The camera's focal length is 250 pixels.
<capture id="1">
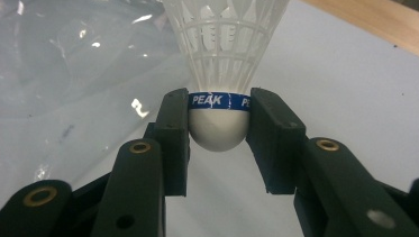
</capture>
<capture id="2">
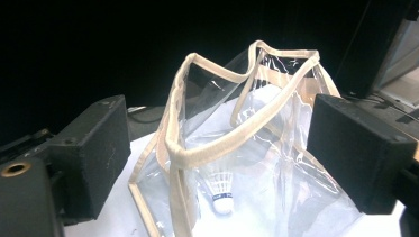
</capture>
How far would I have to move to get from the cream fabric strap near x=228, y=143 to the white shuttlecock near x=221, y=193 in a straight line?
They're about 22.8 centimeters apart.
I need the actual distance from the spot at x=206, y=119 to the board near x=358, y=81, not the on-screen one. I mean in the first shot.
17.4 centimeters or so.
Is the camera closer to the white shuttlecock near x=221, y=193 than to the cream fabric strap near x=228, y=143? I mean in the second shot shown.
no
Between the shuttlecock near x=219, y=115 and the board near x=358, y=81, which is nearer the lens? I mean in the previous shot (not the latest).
I'd say the shuttlecock.
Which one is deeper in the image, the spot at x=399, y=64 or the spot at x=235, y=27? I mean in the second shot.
The spot at x=399, y=64.
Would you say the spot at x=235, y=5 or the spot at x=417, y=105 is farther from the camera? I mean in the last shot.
That would be the spot at x=417, y=105.
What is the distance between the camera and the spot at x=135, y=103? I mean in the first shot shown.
The spot at x=135, y=103 sits about 19.5 centimeters away.
